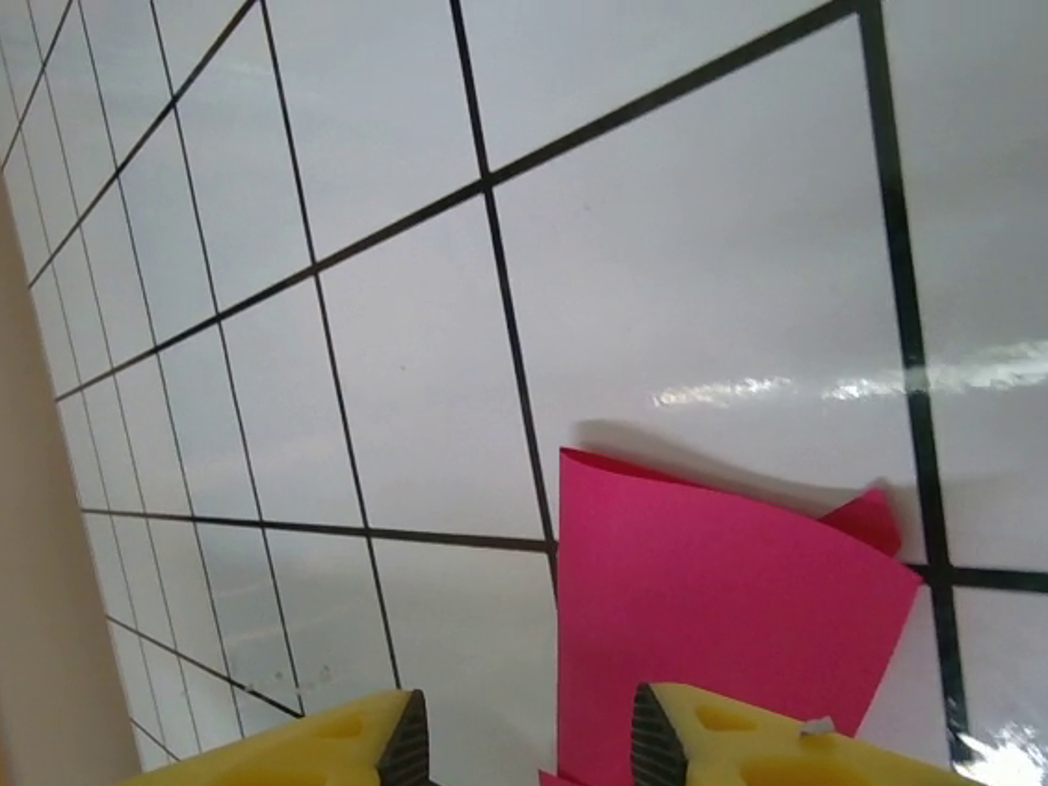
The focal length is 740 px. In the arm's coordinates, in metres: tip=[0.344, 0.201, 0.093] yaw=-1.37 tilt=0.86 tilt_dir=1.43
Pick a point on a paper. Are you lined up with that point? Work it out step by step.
Paper: at (734, 595)
Going straight down, the gripper lands at: (822, 566)
Gap right in the picture ≈ -0.020 m
Gap up in the picture ≈ -0.012 m
Picture right, in the arm's axes = (cos(yaw), sin(yaw)) = (cos(-1.37), sin(-1.37)) = (0.199, -0.980)
Picture up, in the arm's axes = (-sin(yaw), cos(yaw)) = (0.980, 0.199)
Move = gap right × picture right + gap up × picture up = -0.020 × (0.199, -0.980) + (-0.012) × (0.980, 0.199) = (-0.016, 0.017) m
New position = tip + move = (0.344, 0.201) + (-0.016, 0.017) = (0.328, 0.218) m
Length of the move = √((-0.016)² + 0.017²) = 0.023 m
Lined up (within 0.02 m)? 0.023 ≥ 0.02, so no
